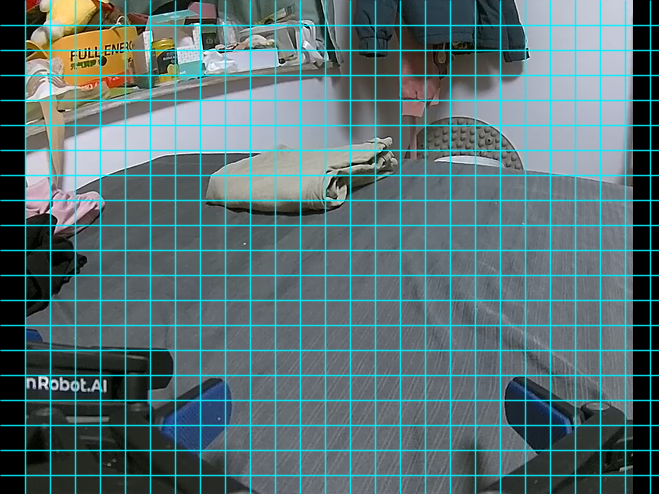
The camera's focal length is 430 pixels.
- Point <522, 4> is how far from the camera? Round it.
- 120 centimetres
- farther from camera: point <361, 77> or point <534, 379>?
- point <361, 77>
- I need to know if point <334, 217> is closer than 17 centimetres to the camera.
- no
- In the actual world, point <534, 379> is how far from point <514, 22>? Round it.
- 137 centimetres
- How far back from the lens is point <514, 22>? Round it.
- 117 centimetres
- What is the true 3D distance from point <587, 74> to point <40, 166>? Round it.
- 158 centimetres
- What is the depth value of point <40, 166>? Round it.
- 62 centimetres
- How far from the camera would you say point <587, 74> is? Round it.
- 119 centimetres
